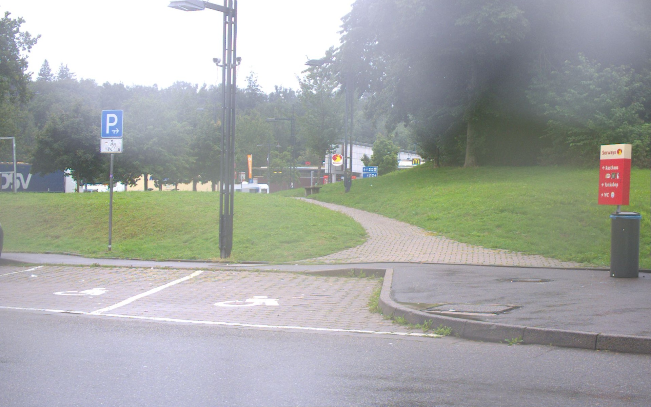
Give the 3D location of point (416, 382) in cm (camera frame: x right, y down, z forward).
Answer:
(74, 145, 922)

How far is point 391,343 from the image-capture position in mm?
11462

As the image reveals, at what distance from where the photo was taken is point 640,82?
135 ft

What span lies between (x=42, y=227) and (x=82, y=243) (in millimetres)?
2687

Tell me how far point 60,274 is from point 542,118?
3116 centimetres

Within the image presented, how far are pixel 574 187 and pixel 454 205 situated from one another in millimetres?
3572

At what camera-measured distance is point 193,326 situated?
13407 mm

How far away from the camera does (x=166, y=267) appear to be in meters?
21.5

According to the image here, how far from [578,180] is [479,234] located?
1154cm

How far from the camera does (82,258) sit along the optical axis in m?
24.3

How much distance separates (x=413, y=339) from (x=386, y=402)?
3711 mm

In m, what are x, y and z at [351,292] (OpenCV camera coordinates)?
(0.42, 1.36, 17.13)

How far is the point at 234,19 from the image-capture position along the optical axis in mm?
23191

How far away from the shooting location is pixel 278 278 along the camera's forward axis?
19305 mm

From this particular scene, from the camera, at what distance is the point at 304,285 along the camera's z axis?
1821 centimetres

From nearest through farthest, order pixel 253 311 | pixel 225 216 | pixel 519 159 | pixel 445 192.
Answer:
pixel 253 311 → pixel 225 216 → pixel 445 192 → pixel 519 159

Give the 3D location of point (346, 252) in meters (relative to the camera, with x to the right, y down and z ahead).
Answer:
(0.46, 1.06, 23.54)

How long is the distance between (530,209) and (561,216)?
3.40 feet

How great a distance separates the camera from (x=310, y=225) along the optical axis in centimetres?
2652

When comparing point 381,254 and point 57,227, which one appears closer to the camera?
point 381,254

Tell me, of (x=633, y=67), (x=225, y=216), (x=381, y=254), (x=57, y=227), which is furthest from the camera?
(x=633, y=67)

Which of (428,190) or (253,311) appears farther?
(428,190)

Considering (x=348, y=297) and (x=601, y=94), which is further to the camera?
(x=601, y=94)
